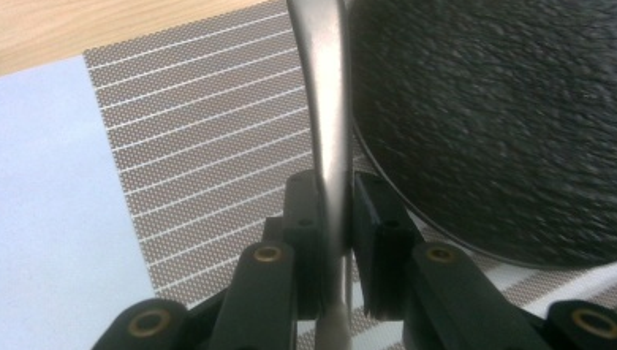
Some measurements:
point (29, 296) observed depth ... 16cm
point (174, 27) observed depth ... 20cm
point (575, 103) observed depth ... 20cm
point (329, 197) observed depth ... 9cm
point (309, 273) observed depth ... 8cm
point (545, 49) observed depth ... 21cm
